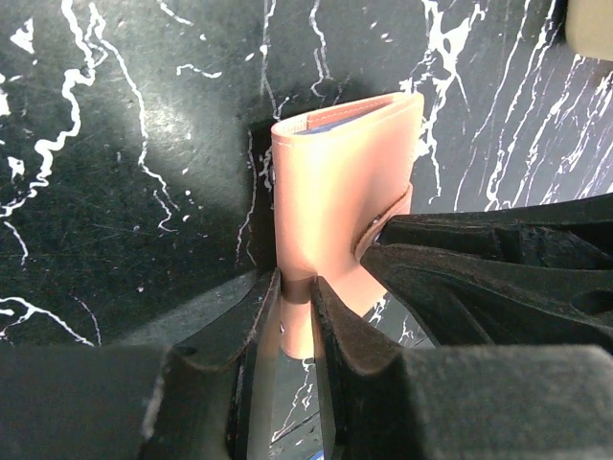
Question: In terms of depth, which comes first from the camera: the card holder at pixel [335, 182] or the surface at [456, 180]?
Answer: The card holder at pixel [335, 182].

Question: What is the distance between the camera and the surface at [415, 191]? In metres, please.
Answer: 0.209 metres.

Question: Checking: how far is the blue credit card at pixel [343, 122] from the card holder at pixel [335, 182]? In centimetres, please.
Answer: 2.1 centimetres.

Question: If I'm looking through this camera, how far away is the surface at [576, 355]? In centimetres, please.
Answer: 3.4 centimetres.

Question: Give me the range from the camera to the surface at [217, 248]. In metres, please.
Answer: 0.141 metres.

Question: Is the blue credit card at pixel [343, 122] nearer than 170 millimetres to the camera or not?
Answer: Yes.

